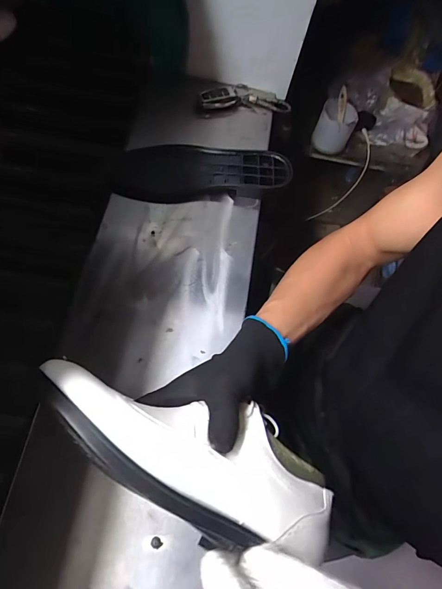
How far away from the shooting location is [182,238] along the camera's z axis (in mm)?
542

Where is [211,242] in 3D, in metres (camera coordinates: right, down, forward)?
(-0.014, -0.078, 0.546)

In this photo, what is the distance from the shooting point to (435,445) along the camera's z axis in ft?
0.977

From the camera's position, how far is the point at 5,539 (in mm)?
382

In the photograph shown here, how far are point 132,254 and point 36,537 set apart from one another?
1.158 feet

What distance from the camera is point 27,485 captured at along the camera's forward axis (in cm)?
40.1

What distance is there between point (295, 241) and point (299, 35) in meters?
0.597

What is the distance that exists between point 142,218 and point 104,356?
8.28 inches

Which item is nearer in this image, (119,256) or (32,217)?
(119,256)

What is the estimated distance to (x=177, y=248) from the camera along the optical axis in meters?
0.536

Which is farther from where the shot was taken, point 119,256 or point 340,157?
point 340,157

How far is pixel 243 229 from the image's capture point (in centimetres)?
56.3

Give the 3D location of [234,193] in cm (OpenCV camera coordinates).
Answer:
(2.2, -16.3, 58.0)

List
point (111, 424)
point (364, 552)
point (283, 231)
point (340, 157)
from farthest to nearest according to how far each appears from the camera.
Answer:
point (283, 231) > point (340, 157) > point (364, 552) > point (111, 424)

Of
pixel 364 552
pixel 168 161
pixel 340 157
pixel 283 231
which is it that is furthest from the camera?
pixel 283 231

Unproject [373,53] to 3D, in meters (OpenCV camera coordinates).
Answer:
(0.423, -0.671, 1.002)

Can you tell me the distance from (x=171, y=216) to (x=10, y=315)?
10.66 inches

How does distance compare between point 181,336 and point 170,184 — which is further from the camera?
point 170,184

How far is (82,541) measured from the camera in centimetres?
39.3

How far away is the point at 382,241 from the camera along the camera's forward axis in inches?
16.32

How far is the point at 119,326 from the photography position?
48.0 cm

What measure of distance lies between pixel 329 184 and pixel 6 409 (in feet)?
4.022

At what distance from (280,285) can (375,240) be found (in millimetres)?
121
